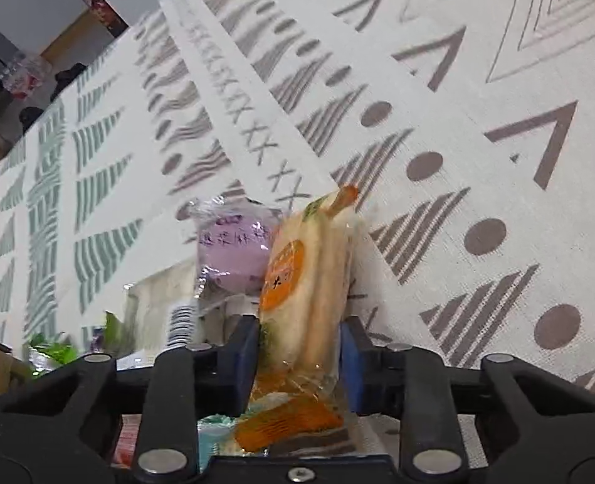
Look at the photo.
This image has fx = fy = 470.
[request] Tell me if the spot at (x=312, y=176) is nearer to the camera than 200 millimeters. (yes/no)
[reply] no
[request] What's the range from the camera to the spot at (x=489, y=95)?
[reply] 197 millimeters
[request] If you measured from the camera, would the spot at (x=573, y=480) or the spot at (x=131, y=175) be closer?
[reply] the spot at (x=573, y=480)
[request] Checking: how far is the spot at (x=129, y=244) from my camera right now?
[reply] 295 millimeters
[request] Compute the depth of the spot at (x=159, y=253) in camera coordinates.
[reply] 274 millimeters
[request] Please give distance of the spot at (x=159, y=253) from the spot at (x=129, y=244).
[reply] 35 millimeters
